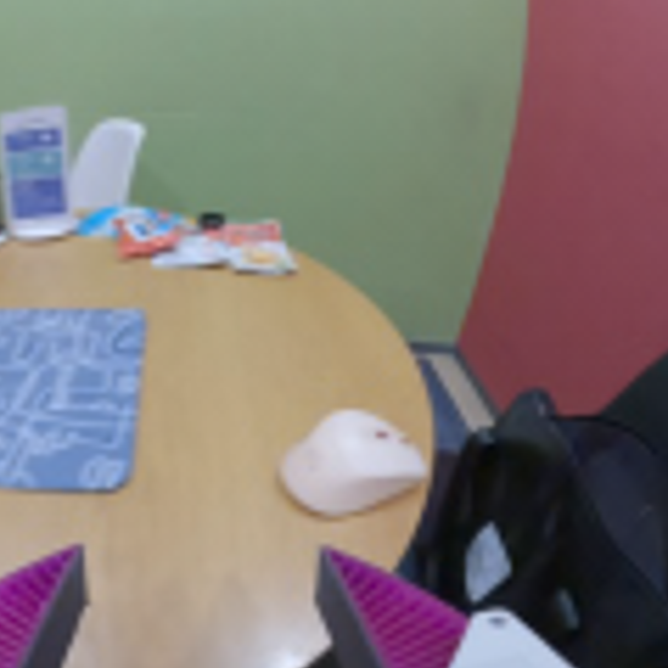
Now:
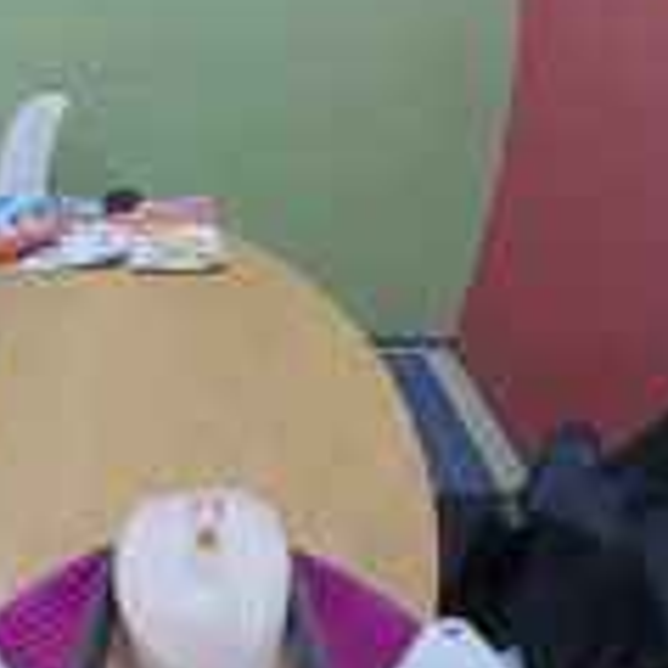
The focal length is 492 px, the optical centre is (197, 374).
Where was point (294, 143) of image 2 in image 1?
[324, 170]
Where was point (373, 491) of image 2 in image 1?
[397, 395]
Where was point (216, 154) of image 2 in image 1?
[257, 177]
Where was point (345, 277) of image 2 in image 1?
[362, 288]
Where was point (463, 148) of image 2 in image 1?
[468, 178]
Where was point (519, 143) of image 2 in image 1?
[518, 174]
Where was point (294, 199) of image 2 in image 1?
[321, 218]
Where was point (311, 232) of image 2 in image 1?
[335, 248]
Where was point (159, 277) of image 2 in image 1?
[254, 278]
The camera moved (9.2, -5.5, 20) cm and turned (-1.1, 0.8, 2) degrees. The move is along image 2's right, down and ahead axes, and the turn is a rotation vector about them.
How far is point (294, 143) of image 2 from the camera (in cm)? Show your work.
Same point in image 1: (324, 170)
Lens distortion: too large to triangulate
Depth by eye ~ 118.8 cm
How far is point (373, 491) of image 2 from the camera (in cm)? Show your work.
Same point in image 1: (397, 395)
Lens distortion: too large to triangulate
Depth by eye ~ 23.9 cm
